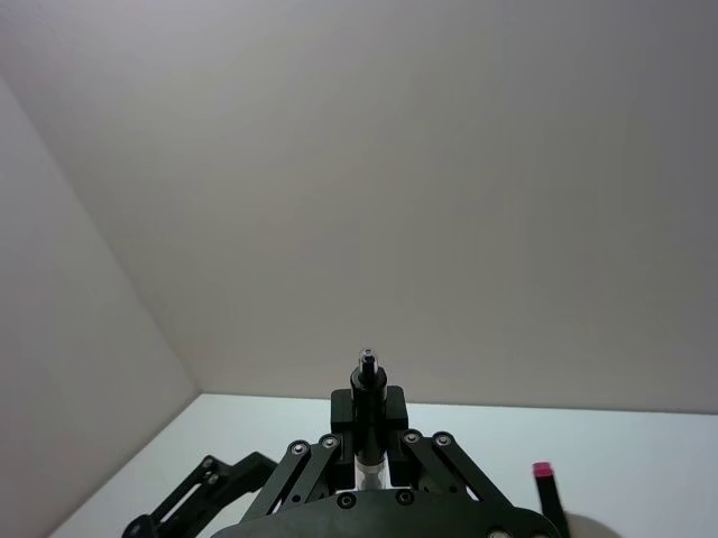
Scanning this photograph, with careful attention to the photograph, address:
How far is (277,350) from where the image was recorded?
75.8cm

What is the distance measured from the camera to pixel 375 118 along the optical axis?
469 millimetres

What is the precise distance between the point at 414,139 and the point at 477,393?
13.75 inches

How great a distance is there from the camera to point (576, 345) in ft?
1.619

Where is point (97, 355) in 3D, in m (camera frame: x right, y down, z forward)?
(-0.464, 0.155, 0.787)

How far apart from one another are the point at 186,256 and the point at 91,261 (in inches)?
7.89

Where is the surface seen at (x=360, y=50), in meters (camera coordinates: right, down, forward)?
(0.005, -0.219, 0.440)

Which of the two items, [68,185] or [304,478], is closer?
[304,478]

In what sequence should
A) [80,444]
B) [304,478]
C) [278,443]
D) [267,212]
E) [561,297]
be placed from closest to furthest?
[304,478] → [561,297] → [267,212] → [278,443] → [80,444]

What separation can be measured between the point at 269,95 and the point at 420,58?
0.614 feet

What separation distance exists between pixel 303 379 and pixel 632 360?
0.495m

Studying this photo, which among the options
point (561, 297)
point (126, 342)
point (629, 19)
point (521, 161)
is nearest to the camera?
point (629, 19)

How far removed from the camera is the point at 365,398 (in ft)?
0.458

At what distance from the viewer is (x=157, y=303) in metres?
0.858

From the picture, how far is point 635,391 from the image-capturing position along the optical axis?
1.602 ft

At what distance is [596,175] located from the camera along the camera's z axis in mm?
398

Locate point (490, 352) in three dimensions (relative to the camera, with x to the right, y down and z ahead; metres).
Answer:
(0.169, 0.104, 0.553)

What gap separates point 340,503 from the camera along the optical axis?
0.327 ft

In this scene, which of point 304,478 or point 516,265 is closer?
point 304,478

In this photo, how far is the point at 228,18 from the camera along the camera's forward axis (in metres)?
0.487

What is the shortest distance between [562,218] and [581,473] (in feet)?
0.885

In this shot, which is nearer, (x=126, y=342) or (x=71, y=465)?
(x=71, y=465)

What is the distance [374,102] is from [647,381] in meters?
0.421
